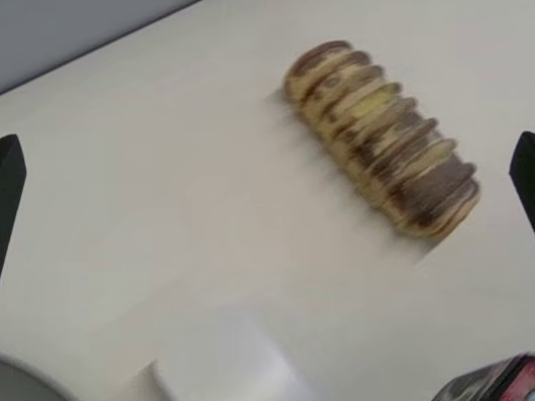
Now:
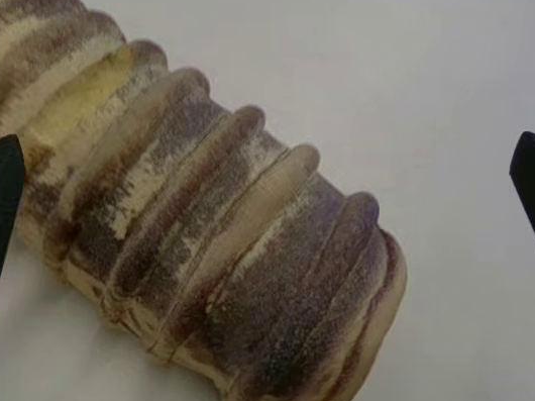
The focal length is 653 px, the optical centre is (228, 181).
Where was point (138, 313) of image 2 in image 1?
[375, 184]
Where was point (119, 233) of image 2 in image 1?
[376, 154]
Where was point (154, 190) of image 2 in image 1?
[393, 141]
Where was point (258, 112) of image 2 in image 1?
[436, 121]
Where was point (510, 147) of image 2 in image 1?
out of view
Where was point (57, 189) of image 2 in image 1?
[356, 133]
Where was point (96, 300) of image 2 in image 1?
[357, 178]
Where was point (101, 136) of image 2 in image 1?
[376, 118]
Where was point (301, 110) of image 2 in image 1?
[453, 122]
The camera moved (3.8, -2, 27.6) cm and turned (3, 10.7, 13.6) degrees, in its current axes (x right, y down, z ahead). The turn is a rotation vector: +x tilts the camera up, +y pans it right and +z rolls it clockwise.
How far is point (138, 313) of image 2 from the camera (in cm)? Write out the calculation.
Same point in image 1: (375, 184)
Lens distortion: small
Corrected for the turn = (375, 184) rotated by (-3, -10.7, -13.6) degrees = (252, 198)
Parallax in y = 198 - 313 = -115 px
Pixels from centre = 198 - 181 = 17 px
Depth = (focal length * move down - pixels from centre * move ahead) / parallax = (653 * (-2) - 17 * 27.6) / (-115) = (-1306 - 469.2) / (-115) = -1775.2 / (-115) = 15.4 cm
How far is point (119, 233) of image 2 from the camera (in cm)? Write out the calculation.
Same point in image 1: (376, 154)
Lens distortion: small
Corrected for the turn = (376, 154) rotated by (-3, -10.7, -13.6) degrees = (246, 169)
Parallax in x = 246 - 119 = 127 px
Pixels from centre = 246 - 228 = 18 px
Depth = (focal length * move right - pixels from centre * move ahead) / parallax = (653 * 3.8 - 18 * 27.6) / 127 = (2481.4 - 496.8) / 127 = 1984.6 / 127 = 15.6 cm
